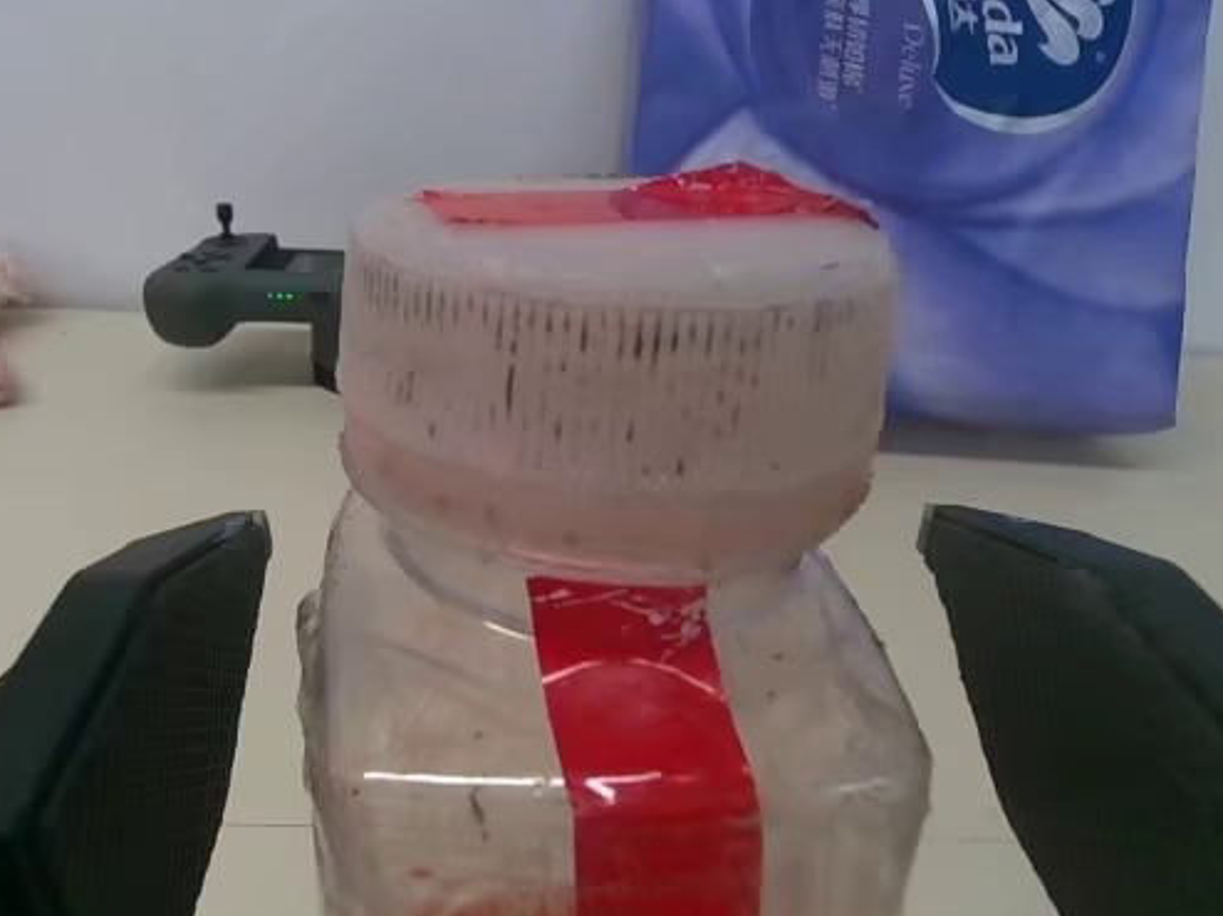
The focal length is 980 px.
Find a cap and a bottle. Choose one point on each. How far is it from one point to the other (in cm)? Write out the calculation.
Cap: pixel (597, 370), depth ≈ 6.2 cm
Bottle: pixel (617, 758), depth ≈ 6.7 cm
Offset in the image plane ≈ 2.6 cm
Depth offset = 6.7 - 6.2 = 0.5 cm
Straight-line distance = sqrt(offset in the image plane^2 + depth offset^2) = sqrt(2.6^2 + 0.5^2) = 2.6 cm
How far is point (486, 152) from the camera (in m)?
0.523
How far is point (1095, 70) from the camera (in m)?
0.396
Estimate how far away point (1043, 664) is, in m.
0.079
